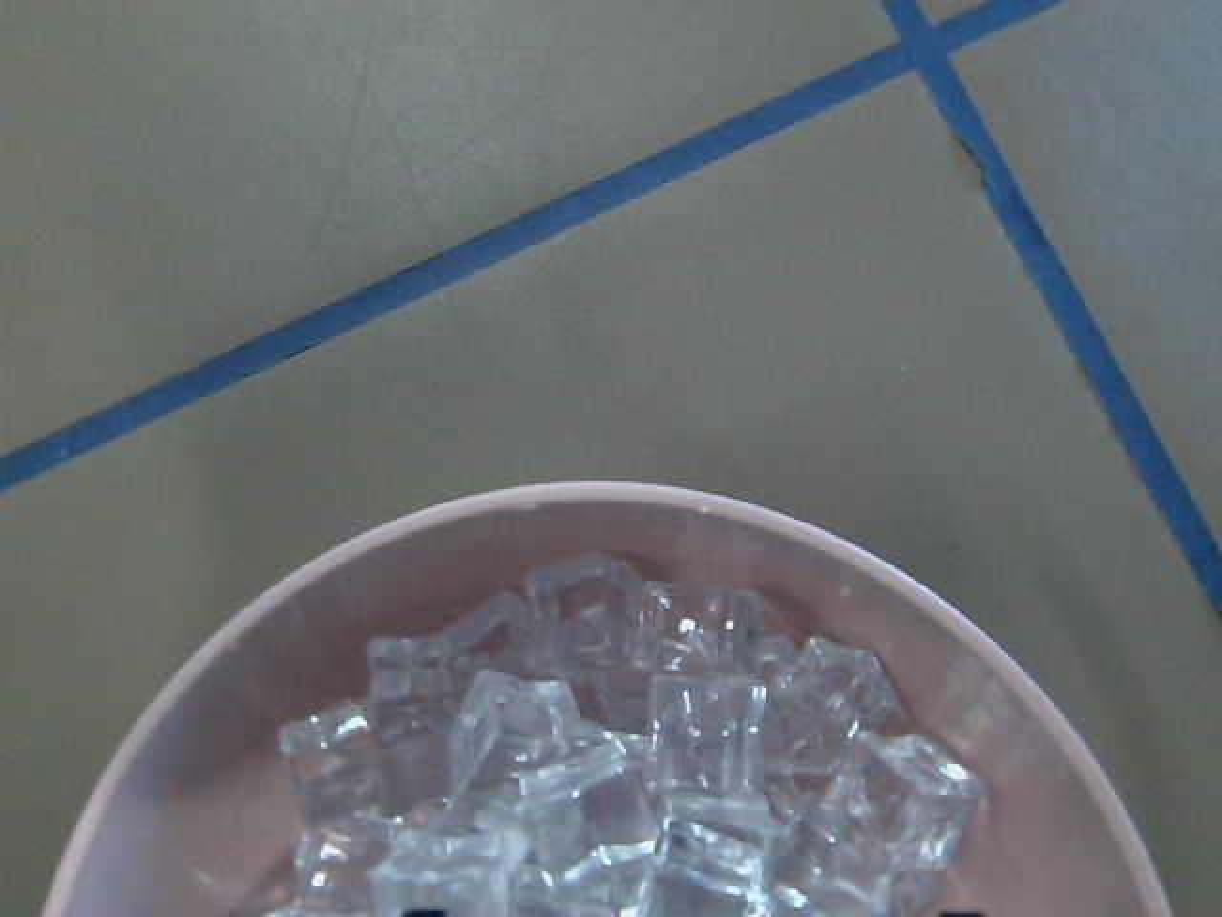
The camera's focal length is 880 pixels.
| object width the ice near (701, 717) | 1.0 inches |
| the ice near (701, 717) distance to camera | 7.7 inches |
